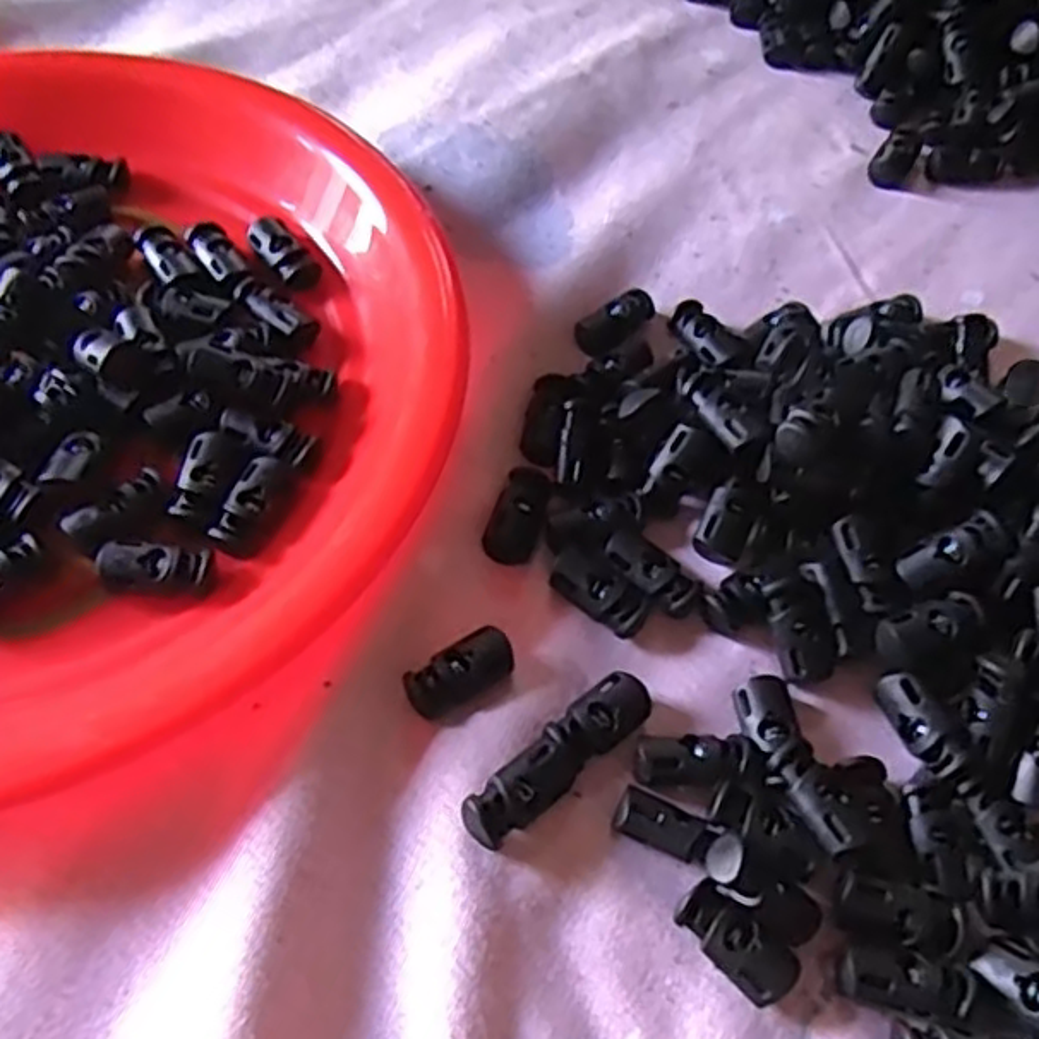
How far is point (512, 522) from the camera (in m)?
0.26
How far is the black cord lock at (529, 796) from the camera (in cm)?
22.2
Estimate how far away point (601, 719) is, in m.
0.23
